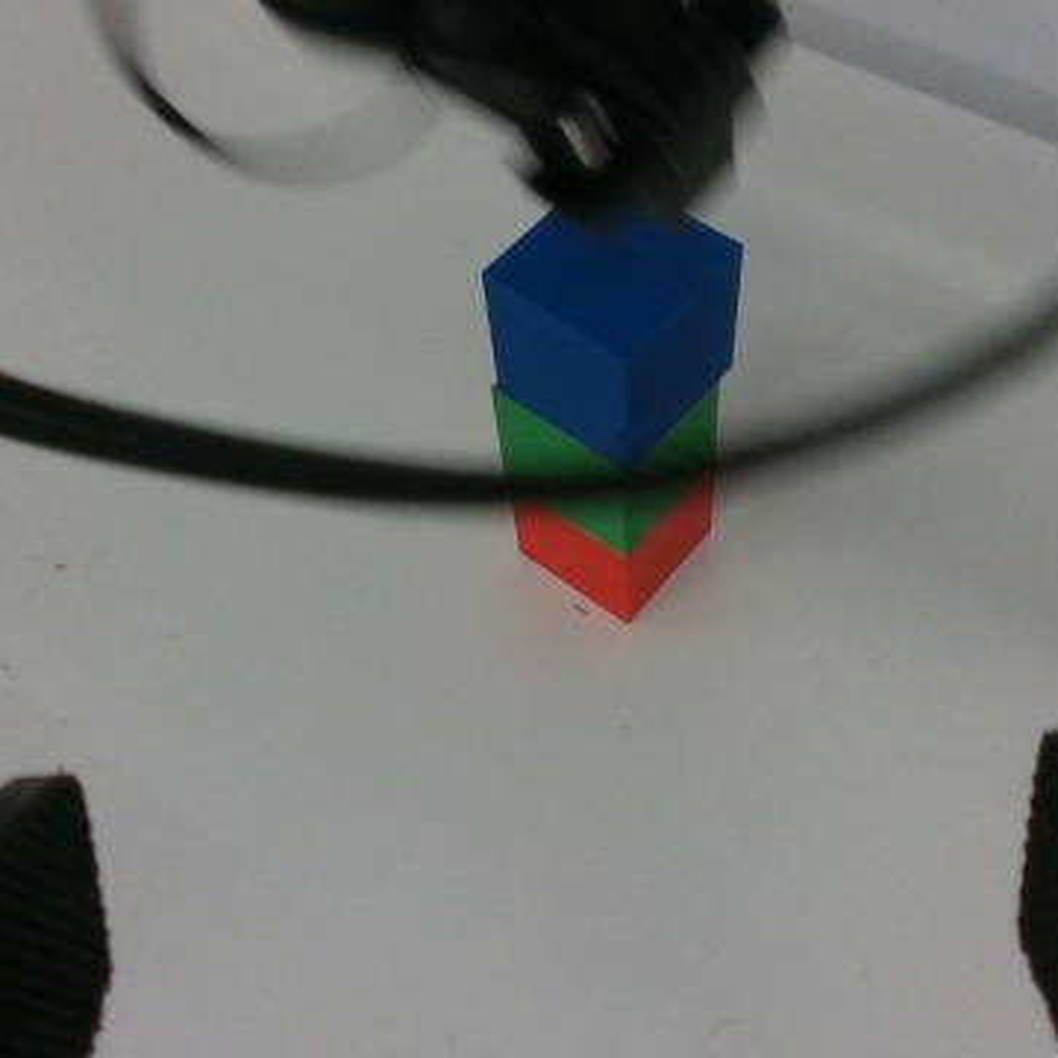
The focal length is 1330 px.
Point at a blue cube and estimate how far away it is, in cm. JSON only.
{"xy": [615, 292], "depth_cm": 34.9}
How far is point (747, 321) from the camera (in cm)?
51.4
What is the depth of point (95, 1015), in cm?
11.9
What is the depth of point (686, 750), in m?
0.428
